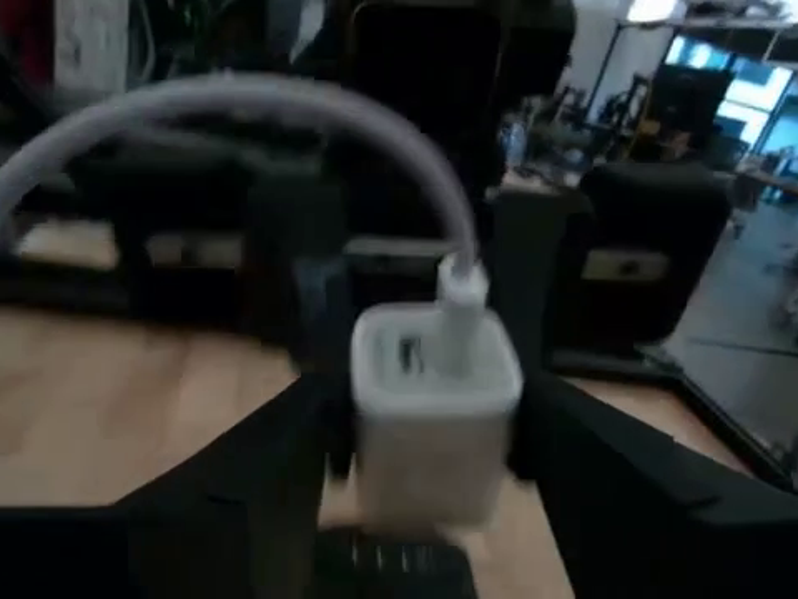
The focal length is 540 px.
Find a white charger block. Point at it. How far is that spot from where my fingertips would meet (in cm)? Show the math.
Where the fingertips would meet: at (421, 395), depth ≈ 10.9 cm
White charger block: at (436, 413), depth ≈ 9.6 cm
Forward = object depth - fingertip depth = 9.6 - 10.9 = -1.3 cm
Right of the fingertips ≈ 0.1 cm
Down from the fingertips ≈ 0.1 cm
Straight-line distance = √(forward² + right² + down²) = √((-1.3)² + 0.1² + 0.1²) = 1.3 cm
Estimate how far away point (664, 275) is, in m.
0.176
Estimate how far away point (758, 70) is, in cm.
436.7
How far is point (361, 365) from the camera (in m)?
0.102
